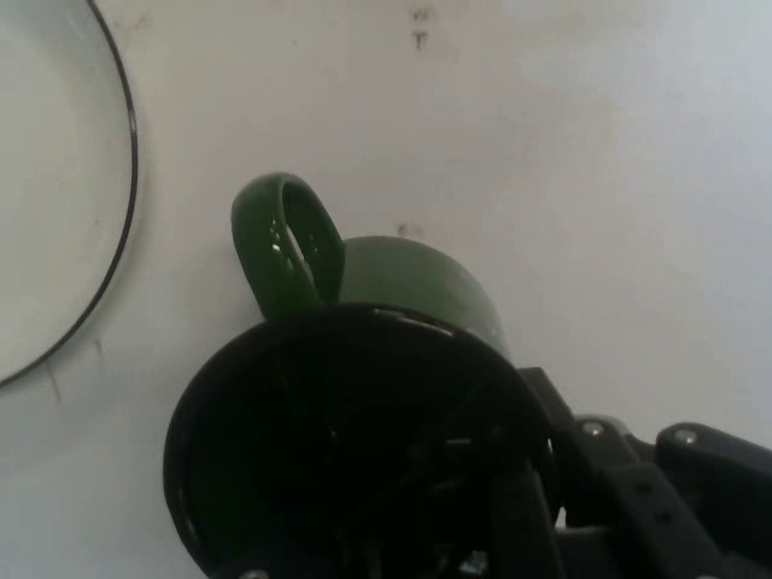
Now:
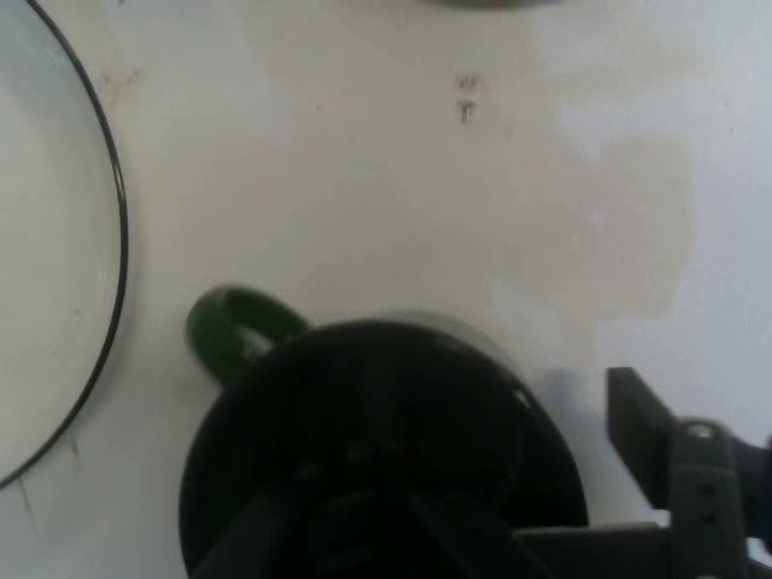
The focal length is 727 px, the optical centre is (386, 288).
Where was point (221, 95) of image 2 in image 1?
[214, 35]
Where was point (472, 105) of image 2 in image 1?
[425, 34]
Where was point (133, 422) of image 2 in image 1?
[146, 318]
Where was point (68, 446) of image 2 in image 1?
[92, 341]
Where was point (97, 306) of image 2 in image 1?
[113, 217]
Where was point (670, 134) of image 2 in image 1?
[590, 55]
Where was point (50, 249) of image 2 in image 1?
[73, 169]
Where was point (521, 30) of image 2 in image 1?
out of view
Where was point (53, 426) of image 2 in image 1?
[79, 321]
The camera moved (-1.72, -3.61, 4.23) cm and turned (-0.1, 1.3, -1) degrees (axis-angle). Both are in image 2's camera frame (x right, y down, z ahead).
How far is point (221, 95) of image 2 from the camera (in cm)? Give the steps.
Same point in image 1: (214, 35)
Lens distortion: small
Corrected for the turn = (214, 35) rotated by (0.1, -1.3, 1) degrees = (201, 29)
Disparity in y = 29 - 95 = -66 px
Pixels from centre = 29 - 288 = -259 px
Depth = (focal length × move down - pixels from centre × move ahead) / disparity = (727 × (-3.61) - (-259) × 4.23) / (-66) = (-2624.47 - (-1095.57)) / (-66) = -1528.9 / (-66) = 23.2 cm
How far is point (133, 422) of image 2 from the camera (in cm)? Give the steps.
Same point in image 1: (146, 318)
Lens distortion: small
Corrected for the turn = (146, 318) rotated by (0.1, -1.3, 1) degrees = (127, 313)
Disparity in y = 313 - 422 = -109 px
Pixels from centre = 313 - 288 = 25 px
Depth = (focal length × move down - pixels from centre × move ahead) / disparity = (727 × (-3.61) - 25 × 4.23) / (-109) = (-2624.47 - 105.75) / (-109) = -2730.22 / (-109) = 25.0 cm
